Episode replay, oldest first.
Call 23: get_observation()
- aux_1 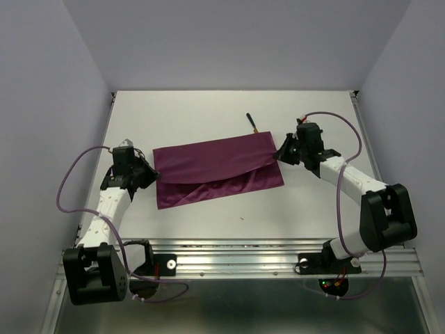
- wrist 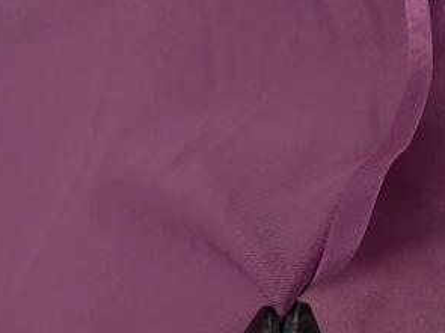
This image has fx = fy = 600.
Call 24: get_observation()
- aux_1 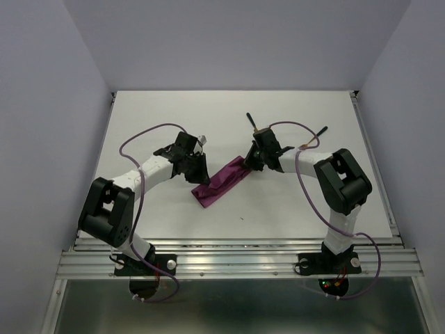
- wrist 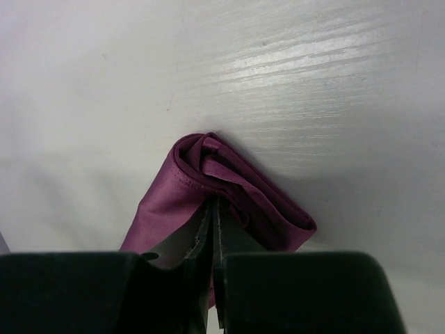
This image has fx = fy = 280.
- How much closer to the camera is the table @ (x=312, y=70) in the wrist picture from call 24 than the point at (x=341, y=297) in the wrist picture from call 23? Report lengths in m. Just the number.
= 0.111
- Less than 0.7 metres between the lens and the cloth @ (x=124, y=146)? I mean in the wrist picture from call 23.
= yes
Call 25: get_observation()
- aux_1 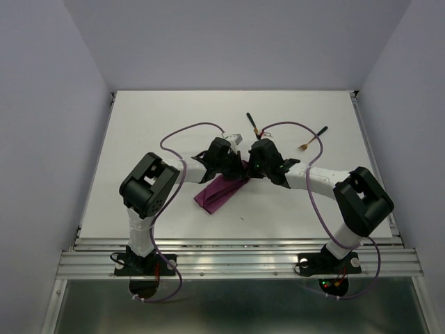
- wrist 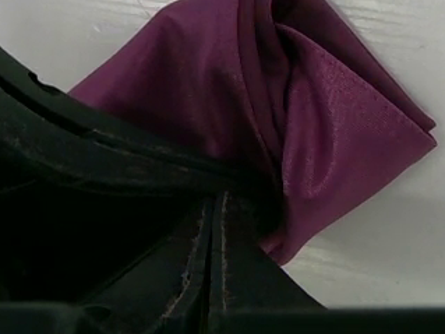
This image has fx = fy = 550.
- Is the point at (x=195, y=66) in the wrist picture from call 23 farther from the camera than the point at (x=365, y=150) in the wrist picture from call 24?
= yes
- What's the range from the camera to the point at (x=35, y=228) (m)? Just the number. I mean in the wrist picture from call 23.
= 0.319
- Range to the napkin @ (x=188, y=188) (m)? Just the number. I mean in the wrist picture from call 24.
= 0.142
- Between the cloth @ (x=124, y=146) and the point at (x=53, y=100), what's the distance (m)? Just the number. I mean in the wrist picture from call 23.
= 0.055
